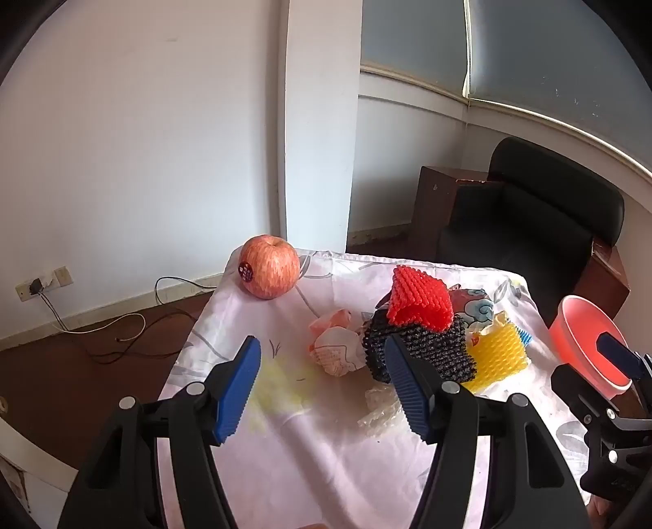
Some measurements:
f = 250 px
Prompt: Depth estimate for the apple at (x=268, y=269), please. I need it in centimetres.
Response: 29.6cm

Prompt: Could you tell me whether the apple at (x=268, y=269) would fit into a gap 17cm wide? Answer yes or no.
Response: yes

